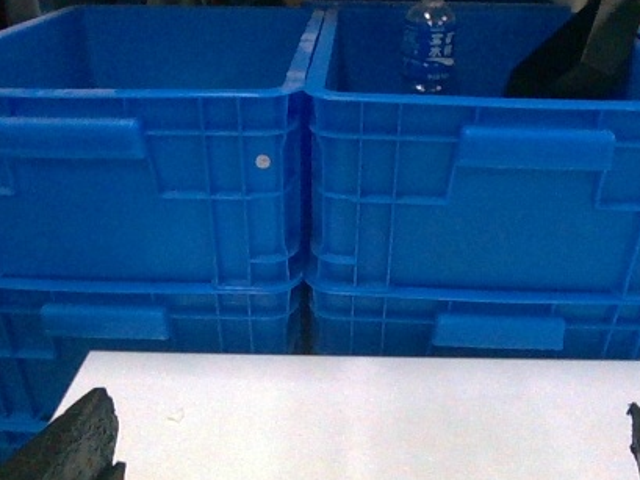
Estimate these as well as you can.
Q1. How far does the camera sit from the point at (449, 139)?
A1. ~17.1 in.

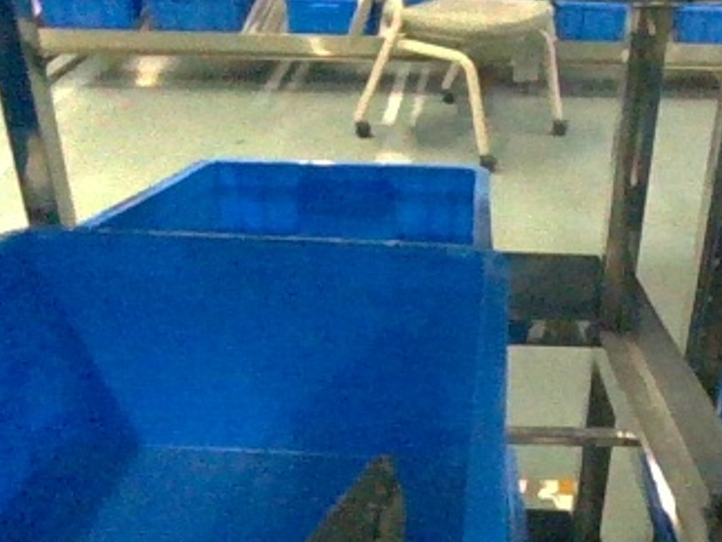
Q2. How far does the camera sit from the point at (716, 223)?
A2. ~36.7 in.

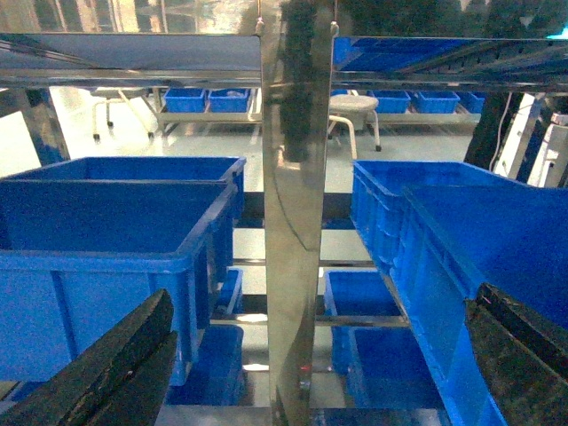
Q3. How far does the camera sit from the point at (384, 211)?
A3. ~26.1 in.

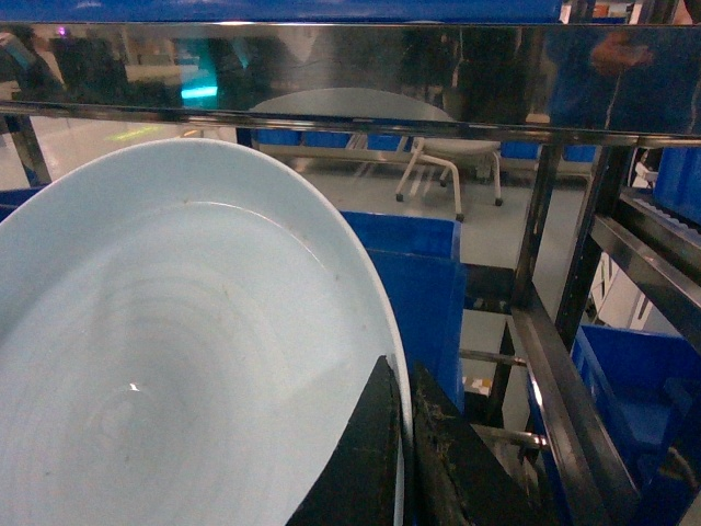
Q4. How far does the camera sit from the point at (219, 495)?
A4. ~4.3 in.

